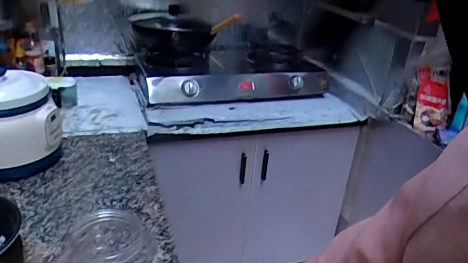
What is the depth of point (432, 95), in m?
1.280
